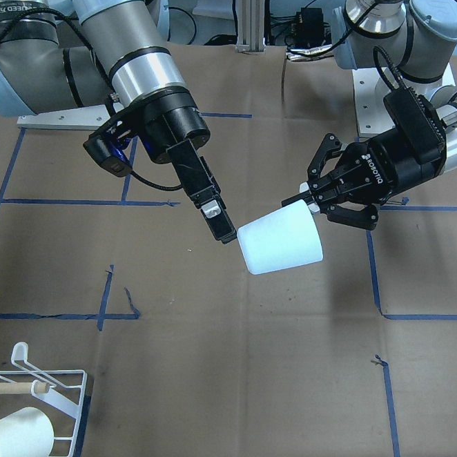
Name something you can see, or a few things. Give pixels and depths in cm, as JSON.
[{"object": "aluminium frame post", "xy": [250, 6], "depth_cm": 109.0}]
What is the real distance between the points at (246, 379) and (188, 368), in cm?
9.8
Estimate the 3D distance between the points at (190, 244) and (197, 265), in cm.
4.7
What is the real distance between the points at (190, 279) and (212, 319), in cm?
9.0
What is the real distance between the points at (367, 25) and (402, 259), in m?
0.44
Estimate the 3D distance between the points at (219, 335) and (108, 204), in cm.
35.6
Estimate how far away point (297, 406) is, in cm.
77.8
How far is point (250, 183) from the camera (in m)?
0.99
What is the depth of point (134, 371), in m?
0.80
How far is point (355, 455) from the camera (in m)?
0.75
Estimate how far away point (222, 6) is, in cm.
230.4
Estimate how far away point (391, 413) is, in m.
0.78
